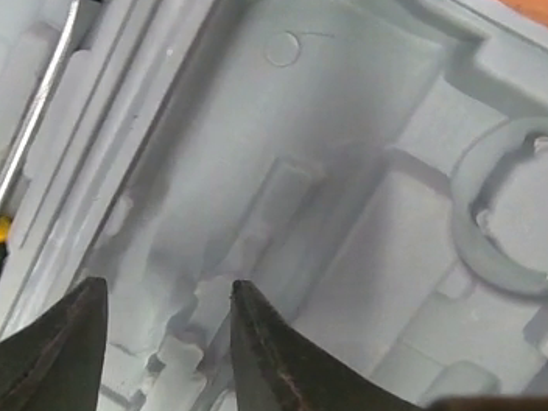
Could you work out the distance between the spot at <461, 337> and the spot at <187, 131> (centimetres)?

8.5

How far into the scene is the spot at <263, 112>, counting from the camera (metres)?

0.153

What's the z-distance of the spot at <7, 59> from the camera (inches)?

6.1

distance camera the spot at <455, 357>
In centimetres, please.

15.7

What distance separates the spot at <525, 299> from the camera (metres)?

0.153

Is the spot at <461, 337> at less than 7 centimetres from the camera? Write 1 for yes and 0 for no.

0

